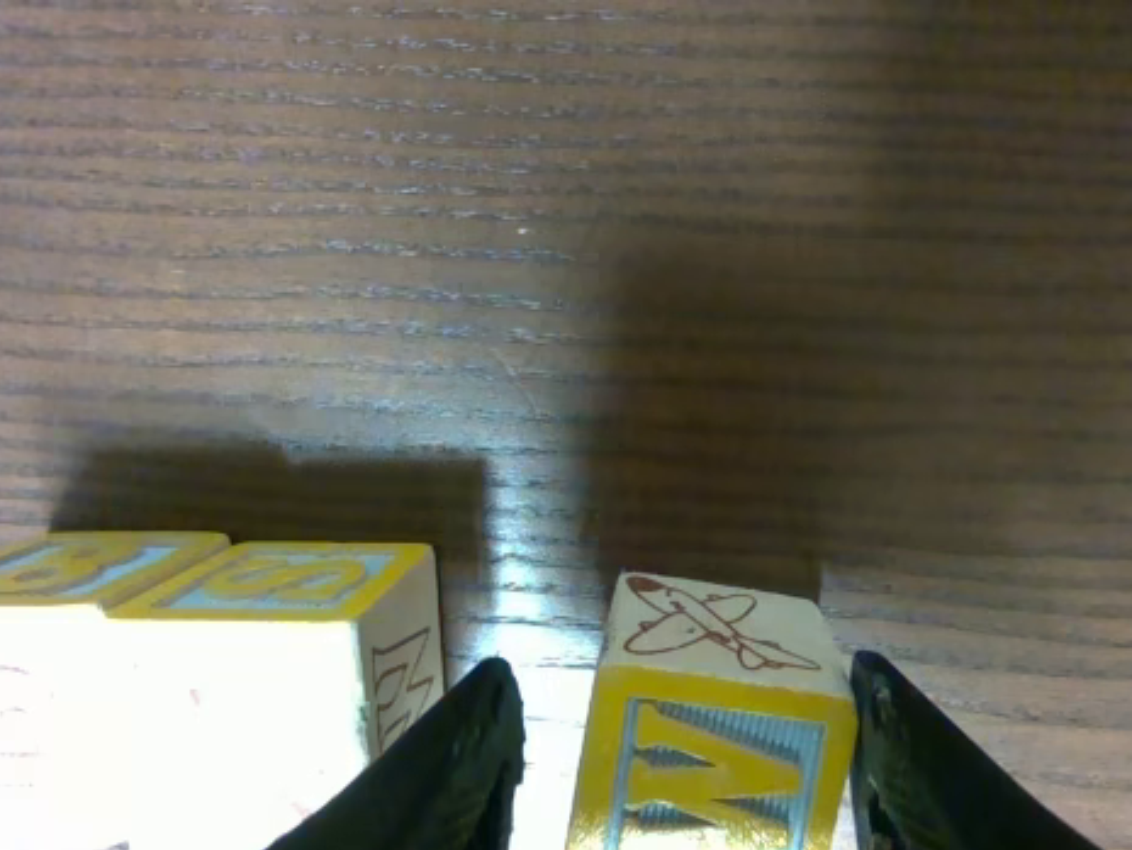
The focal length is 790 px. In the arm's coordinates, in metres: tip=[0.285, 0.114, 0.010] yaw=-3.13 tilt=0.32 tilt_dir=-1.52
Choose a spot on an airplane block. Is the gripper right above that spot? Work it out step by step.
Airplane block: at (8, 666)
Where the gripper would land: (667, 725)
Offset right in the image ≈ -0.074 m
Offset up in the image ≈ 0.009 m
Image right, in the arm's axes = (cos(yaw), sin(yaw)) = (cos(-3.13), sin(-3.13)) = (-1.000, -0.012)
Image up, in the arm's axes = (-sin(yaw), cos(yaw)) = (0.012, -1.000)
Move = offset right × image right + offset up × image up = -0.074 × (-1.000, -0.012) + 0.009 × (0.012, -1.000) = (0.074, -0.008) m
Target = tip + move = (0.285, 0.114) + (0.074, -0.008) = (0.359, 0.106) m
Length of the move = √(0.074² + (-0.008)²) = 0.074 m
Lined up (within 0.02 m)? 0.074 ≥ 0.02, so no
